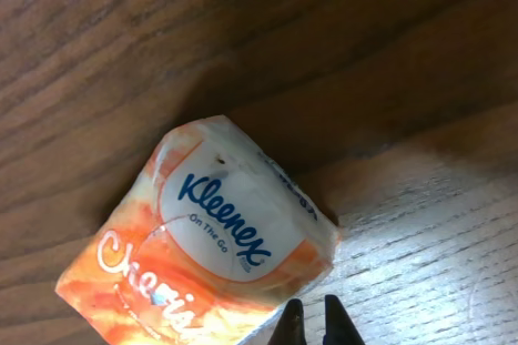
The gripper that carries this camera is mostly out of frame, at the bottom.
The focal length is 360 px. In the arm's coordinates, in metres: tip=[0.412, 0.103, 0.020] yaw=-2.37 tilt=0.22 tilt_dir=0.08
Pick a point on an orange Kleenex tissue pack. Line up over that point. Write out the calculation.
Orange Kleenex tissue pack: at (203, 276)
Spot straight below the gripper: (319, 276)
Offset right in the picture ~ -0.026 m
Offset up in the picture ~ 0.014 m
Picture right, in the arm's axes = (cos(yaw), sin(yaw)) = (cos(-2.37), sin(-2.37)) = (-0.717, -0.697)
Picture up, in the arm's axes = (-sin(yaw), cos(yaw)) = (0.697, -0.717)
Move = offset right * picture right + offset up * picture up = -0.026 * (-0.717, -0.697) + 0.014 * (0.697, -0.717) = (0.028, 0.008) m
New position = tip + move = (0.412, 0.103) + (0.028, 0.008) = (0.440, 0.111) m
Distance to move = sqrt(0.028**2 + 0.008**2) = 0.029 m
Lined up to begin with (within 0.02 m)? 0.029 >= 0.02, so no
